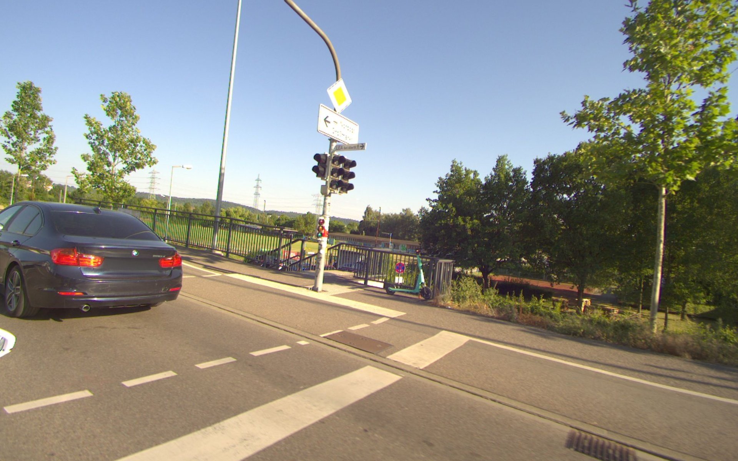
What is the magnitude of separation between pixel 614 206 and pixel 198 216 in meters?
28.0

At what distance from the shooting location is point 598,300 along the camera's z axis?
47.2m

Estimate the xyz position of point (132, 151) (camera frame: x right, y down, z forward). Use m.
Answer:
(-13.03, -4.71, 20.70)

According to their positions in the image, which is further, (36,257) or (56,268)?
(36,257)

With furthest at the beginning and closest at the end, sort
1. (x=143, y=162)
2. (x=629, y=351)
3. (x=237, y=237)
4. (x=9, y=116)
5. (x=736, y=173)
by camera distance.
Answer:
(x=9, y=116), (x=143, y=162), (x=237, y=237), (x=736, y=173), (x=629, y=351)

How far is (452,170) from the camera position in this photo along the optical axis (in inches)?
1382

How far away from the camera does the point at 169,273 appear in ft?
16.1

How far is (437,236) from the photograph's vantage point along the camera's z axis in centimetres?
3729

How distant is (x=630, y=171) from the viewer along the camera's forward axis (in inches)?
324

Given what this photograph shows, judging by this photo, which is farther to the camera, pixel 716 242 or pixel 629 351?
pixel 716 242

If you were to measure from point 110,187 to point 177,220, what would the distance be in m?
7.28

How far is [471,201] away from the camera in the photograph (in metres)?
37.8

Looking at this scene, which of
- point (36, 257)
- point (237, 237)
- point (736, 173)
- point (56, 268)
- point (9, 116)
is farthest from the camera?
point (9, 116)

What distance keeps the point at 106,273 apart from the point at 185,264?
38.2 inches

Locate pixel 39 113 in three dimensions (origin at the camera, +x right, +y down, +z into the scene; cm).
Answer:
(-2257, -837, 2587)

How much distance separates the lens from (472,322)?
7436mm

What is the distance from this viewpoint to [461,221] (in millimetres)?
33236

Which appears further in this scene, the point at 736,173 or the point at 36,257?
the point at 736,173

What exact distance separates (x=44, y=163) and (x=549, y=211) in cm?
3711

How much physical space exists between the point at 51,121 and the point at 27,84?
2.36 m

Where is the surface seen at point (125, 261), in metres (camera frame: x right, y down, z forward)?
(-2.84, 0.22, 4.39)

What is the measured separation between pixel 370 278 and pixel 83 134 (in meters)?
16.9

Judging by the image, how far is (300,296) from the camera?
8254 mm
